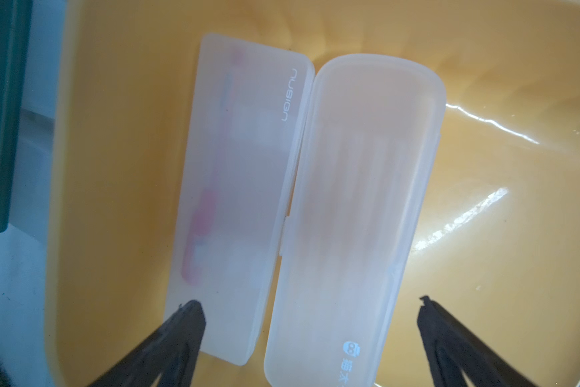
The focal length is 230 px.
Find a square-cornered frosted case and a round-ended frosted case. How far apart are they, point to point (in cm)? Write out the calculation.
Square-cornered frosted case: at (239, 197), depth ≈ 14.6 cm
Round-ended frosted case: at (360, 204), depth ≈ 13.5 cm
Offset across the image ≈ 7.6 cm
Depth offset = 14.6 - 13.5 = 1.1 cm
Distance = √(offset across the image² + depth offset²) = √(7.6² + 1.1²) = 7.7 cm
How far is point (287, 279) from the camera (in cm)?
14.8
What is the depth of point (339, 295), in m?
0.14
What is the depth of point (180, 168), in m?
0.15
